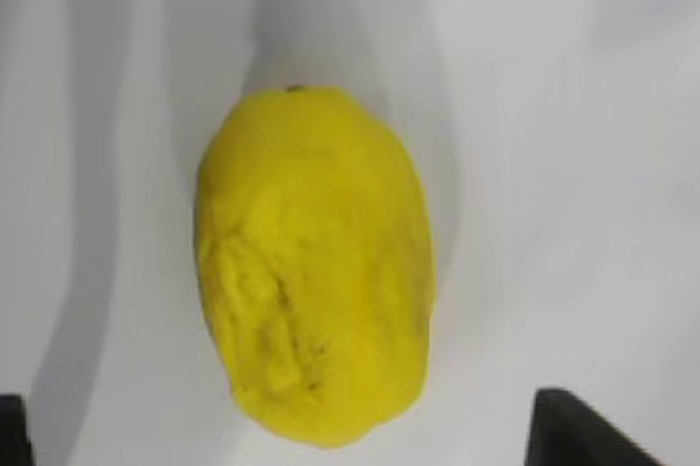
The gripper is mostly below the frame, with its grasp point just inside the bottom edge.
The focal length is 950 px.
Projected onto the approach axis, the distance from the fingertips to the lemon comes to 5.8 cm.
